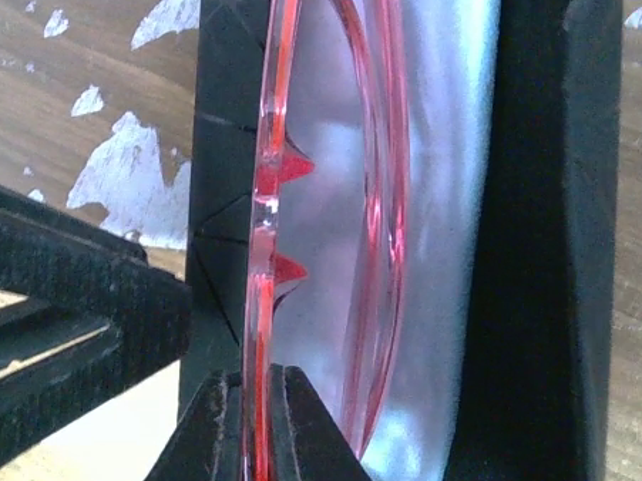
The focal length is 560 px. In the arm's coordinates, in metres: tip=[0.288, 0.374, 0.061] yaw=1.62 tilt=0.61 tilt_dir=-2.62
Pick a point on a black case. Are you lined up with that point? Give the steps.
Black case: at (524, 480)
Spot straight below the gripper: (292, 369)
Error right in the image ≈ 0.047 m
Error up in the image ≈ -0.023 m
Image right, in the arm's axes = (cos(yaw), sin(yaw)) = (cos(1.62), sin(1.62)) = (-0.049, 0.999)
Image up, in the arm's axes = (-sin(yaw), cos(yaw)) = (-0.999, -0.049)
Move = error right × image right + error up × image up = 0.047 × (-0.049, 0.999) + (-0.023) × (-0.999, -0.049) = (0.021, 0.048) m
New position = tip + move = (0.288, 0.374) + (0.021, 0.048) = (0.309, 0.422) m
Length of the move = √(0.021² + 0.048²) = 0.052 m
Lined up (within 0.02 m)? 0.052 ≥ 0.02, so no
